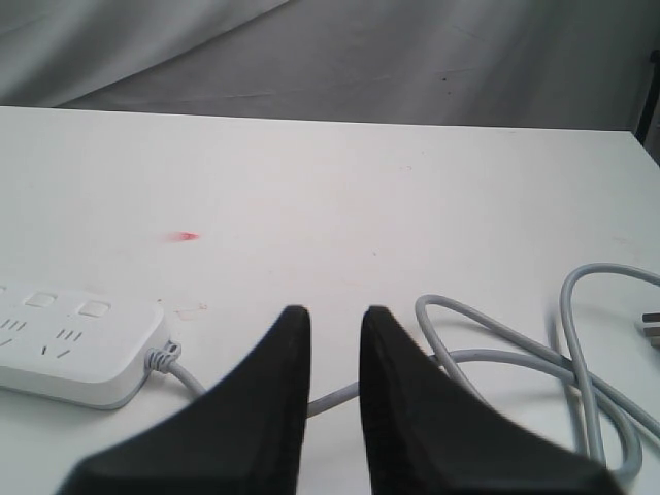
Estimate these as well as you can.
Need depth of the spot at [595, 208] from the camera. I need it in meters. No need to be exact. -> Around 0.50 m.
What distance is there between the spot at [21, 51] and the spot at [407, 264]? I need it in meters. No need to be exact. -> Around 1.21 m.
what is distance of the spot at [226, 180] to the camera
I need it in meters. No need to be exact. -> Around 0.55 m.
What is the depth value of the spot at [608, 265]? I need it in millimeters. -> Around 389 mm.
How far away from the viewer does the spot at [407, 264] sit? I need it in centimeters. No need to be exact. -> Around 43 cm.
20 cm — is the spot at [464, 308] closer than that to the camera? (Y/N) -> N.
